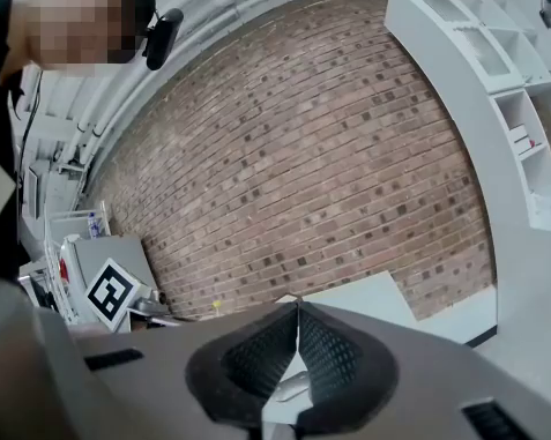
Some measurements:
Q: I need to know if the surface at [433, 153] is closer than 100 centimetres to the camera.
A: yes
